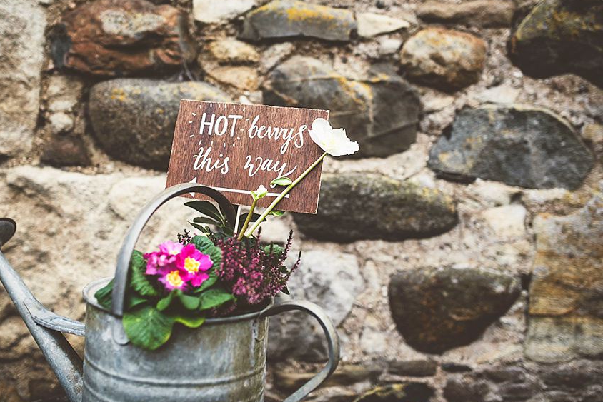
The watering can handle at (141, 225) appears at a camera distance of 52.8 centimeters.
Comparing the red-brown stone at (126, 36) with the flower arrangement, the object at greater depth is the red-brown stone.
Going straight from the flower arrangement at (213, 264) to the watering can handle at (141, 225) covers 9.5 centimeters.
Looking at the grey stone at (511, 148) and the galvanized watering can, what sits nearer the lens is the galvanized watering can.
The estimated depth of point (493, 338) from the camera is 90.3 centimeters.
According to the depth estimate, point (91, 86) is 93.9 centimeters from the camera.
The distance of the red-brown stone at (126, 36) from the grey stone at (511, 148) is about 68.3 centimeters.
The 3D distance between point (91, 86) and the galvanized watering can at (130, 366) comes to 55.7 centimeters.
